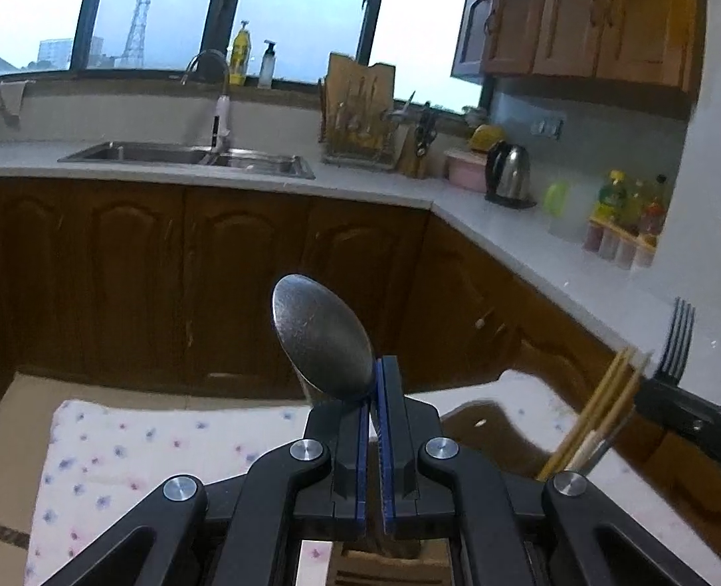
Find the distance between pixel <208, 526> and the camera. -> 0.066 meters
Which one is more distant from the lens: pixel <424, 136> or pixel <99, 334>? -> Pixel <424, 136>
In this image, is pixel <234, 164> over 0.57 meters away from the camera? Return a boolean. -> True
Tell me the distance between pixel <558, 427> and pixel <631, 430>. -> 0.157 meters
